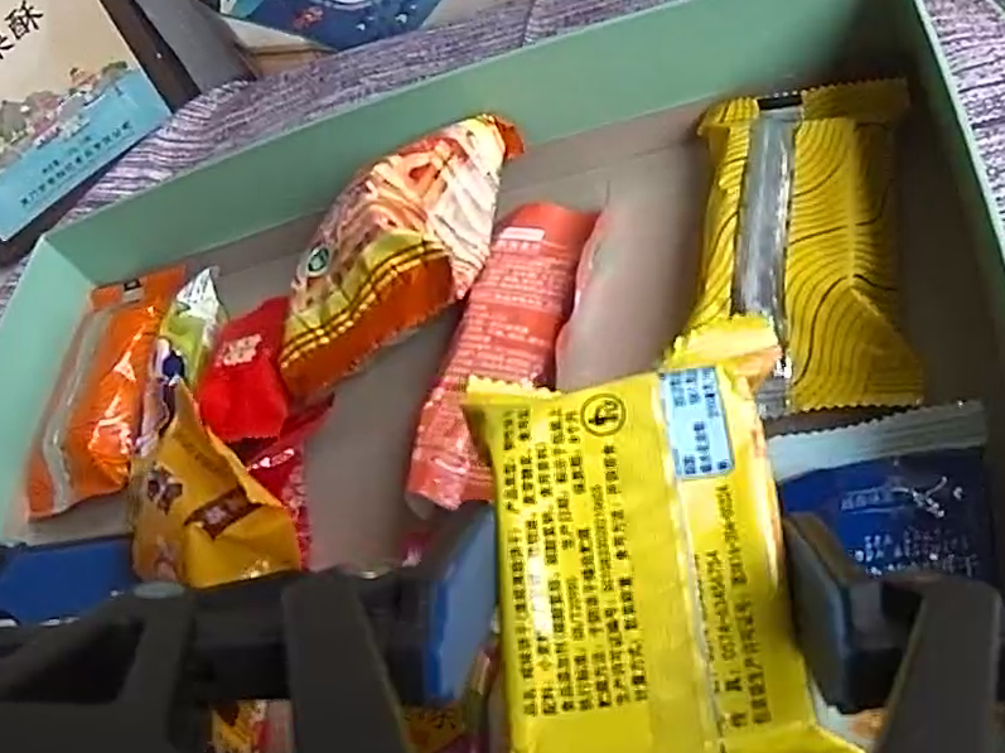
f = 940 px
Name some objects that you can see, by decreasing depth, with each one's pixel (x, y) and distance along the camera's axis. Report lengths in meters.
- orange snack packet: [85, 447]; 0.317 m
- red snack packet: [242, 396]; 0.302 m
- orange snack packet: [515, 313]; 0.284 m
- red snack packet: [276, 464]; 0.267 m
- orange snack packet: [409, 239]; 0.260 m
- blue snack packet: [907, 490]; 0.205 m

